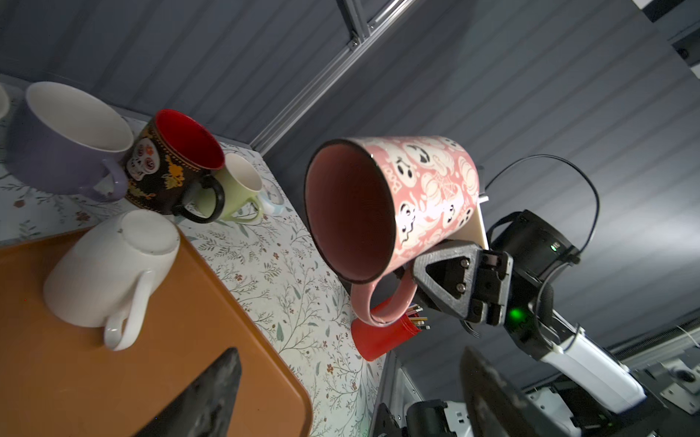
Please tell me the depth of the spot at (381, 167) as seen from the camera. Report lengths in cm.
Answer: ~13.0 cm
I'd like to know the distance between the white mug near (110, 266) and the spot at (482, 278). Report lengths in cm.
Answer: ~34.0 cm
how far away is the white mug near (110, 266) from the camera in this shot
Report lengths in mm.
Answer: ~221 mm
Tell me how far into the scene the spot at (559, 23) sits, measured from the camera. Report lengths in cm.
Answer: ~58.6 cm
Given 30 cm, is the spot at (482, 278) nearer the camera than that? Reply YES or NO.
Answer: YES
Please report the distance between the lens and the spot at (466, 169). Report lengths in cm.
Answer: ~18.6 cm
